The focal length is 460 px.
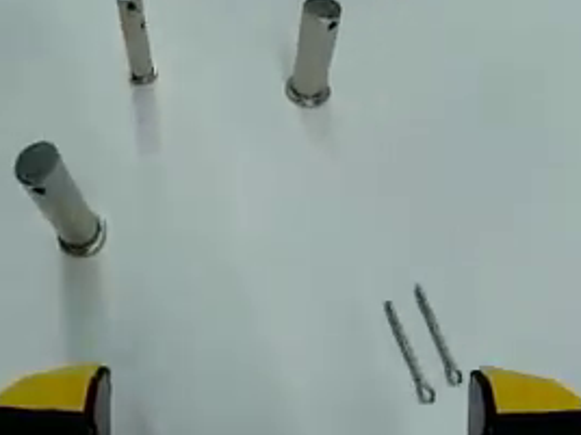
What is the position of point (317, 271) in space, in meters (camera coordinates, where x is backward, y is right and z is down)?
(-0.216, 0.013, 0.026)

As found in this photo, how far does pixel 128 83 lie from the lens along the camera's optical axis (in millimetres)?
257

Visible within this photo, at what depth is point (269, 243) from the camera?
22.0 cm

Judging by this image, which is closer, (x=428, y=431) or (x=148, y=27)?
(x=428, y=431)

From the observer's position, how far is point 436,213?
237mm

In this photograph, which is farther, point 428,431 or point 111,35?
point 111,35

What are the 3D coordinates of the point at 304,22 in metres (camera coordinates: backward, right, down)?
(-0.216, 0.008, -0.097)

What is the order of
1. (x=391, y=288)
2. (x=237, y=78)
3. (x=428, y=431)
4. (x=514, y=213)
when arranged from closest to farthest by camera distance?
1. (x=428, y=431)
2. (x=391, y=288)
3. (x=514, y=213)
4. (x=237, y=78)

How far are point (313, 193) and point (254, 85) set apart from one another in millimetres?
80

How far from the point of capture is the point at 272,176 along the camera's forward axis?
0.779ft

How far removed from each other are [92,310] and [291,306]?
9.2 centimetres

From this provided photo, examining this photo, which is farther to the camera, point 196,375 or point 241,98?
point 241,98

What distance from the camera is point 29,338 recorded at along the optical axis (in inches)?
7.27

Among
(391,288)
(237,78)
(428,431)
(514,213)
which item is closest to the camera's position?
(428,431)

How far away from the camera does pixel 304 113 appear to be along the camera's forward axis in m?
0.26

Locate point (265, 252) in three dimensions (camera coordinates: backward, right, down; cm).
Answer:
(-21.8, -1.2, 1.7)

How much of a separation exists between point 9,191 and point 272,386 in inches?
6.70

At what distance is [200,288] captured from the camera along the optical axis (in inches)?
8.13

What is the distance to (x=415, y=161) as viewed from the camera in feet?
0.82

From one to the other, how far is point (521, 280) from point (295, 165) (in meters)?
0.14

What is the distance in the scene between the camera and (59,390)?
0.299 feet

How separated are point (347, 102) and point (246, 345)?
0.498 ft

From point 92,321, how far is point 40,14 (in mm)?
238
